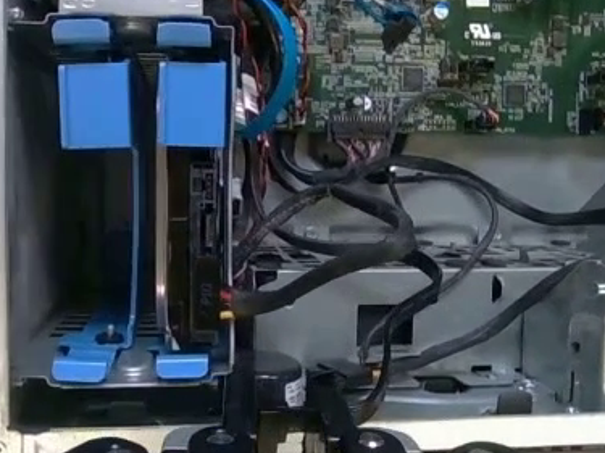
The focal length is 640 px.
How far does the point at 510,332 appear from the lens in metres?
0.28

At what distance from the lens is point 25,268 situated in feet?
0.68

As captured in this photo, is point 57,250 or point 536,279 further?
point 536,279

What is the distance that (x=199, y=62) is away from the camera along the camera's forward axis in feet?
0.65

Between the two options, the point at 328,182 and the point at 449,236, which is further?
the point at 449,236

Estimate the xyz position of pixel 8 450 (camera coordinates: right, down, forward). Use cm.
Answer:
(-8.5, 6.6, 17.9)

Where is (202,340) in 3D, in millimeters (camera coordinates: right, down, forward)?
(-32, 37, 204)

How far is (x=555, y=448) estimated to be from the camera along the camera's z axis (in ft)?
0.71

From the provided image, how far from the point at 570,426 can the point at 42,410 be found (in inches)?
6.51

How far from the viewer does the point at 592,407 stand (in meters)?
0.23

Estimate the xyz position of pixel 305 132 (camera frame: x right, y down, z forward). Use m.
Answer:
(0.001, -0.050, 0.344)

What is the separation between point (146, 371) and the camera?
0.20m

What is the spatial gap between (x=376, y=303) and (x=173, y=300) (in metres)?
0.10

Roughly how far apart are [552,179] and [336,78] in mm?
142

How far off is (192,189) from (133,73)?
4.1 cm

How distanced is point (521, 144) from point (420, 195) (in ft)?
0.22

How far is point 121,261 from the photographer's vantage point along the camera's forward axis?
0.33m

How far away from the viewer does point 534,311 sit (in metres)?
0.28

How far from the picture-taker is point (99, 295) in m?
0.31

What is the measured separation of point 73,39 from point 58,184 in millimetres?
95

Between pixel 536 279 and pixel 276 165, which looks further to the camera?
pixel 276 165

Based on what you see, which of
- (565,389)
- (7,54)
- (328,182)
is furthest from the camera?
(328,182)

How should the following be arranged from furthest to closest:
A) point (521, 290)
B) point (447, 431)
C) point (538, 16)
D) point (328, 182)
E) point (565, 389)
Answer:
point (538, 16) → point (328, 182) → point (521, 290) → point (565, 389) → point (447, 431)
